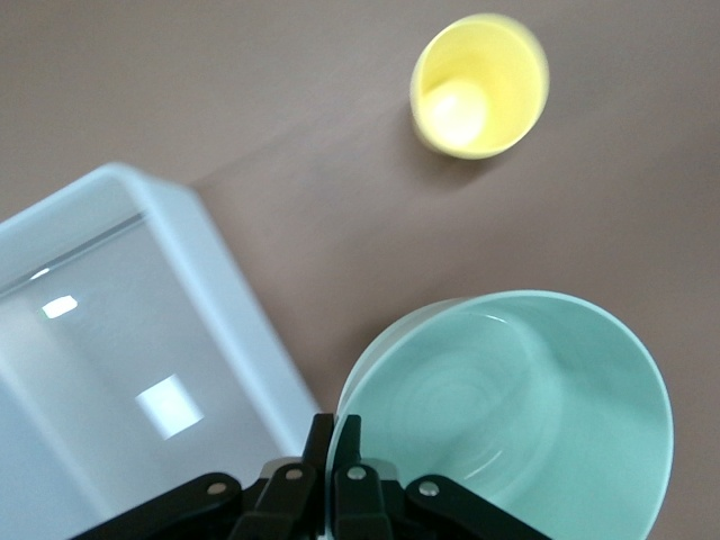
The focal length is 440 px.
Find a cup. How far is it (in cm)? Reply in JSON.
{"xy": [480, 75], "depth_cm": 30.2}
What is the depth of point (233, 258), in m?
0.34
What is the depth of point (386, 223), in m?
0.34
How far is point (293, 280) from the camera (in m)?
0.35
